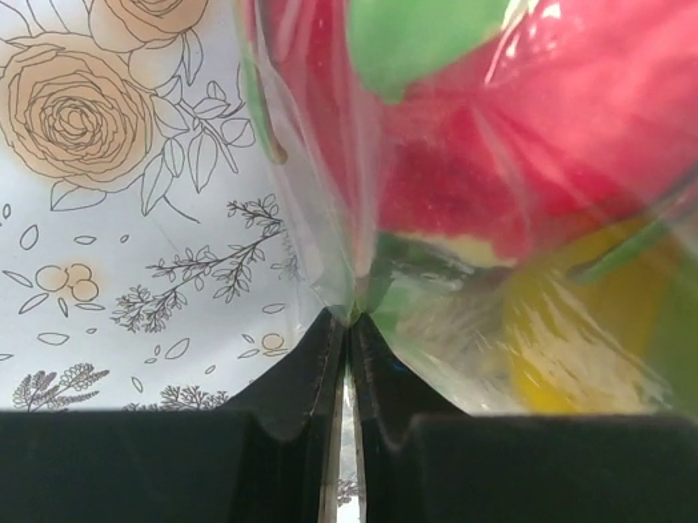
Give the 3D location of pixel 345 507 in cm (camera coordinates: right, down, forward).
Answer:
(-0.1, 11.0, 23.4)

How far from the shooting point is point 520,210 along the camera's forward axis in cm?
16.2

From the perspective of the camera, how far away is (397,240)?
161 mm

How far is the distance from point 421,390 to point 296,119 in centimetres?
8.9

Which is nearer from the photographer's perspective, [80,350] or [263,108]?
[263,108]

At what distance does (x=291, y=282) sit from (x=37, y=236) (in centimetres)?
7.6

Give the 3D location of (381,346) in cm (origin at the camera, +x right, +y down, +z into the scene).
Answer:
(0.7, 1.8, 11.1)

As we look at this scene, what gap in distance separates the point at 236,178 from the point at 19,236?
6.5 centimetres

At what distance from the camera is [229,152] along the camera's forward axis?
14.9 centimetres

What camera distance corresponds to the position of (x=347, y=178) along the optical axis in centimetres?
15.3

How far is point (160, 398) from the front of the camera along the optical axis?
7.38 inches

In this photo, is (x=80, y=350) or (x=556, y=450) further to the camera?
(x=80, y=350)

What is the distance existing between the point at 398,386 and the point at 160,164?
9.7 cm

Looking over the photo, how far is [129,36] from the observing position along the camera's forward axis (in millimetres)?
130

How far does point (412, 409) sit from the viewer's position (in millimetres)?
79

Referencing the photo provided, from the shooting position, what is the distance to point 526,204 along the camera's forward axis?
16.2 centimetres

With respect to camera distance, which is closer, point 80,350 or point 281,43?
point 281,43

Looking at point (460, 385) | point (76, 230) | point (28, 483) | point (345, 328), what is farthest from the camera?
point (460, 385)

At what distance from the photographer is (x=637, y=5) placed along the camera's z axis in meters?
0.14

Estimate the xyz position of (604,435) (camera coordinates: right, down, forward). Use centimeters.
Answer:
(1.6, 1.1, 3.3)

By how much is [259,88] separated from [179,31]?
0.02 metres

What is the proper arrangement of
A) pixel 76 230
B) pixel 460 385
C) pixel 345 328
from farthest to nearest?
pixel 460 385 → pixel 76 230 → pixel 345 328

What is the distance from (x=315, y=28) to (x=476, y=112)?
51 millimetres
